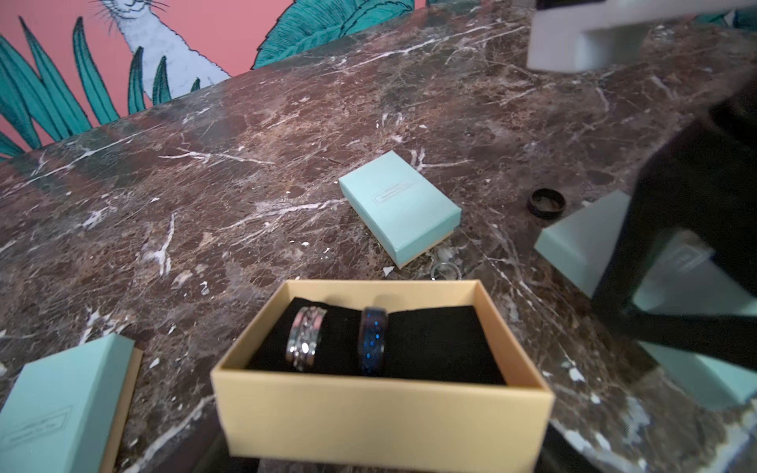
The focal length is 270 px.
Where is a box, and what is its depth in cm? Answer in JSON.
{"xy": [406, 211], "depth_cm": 17.9}
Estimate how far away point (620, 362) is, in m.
0.132
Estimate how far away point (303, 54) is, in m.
0.465
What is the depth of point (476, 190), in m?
0.216
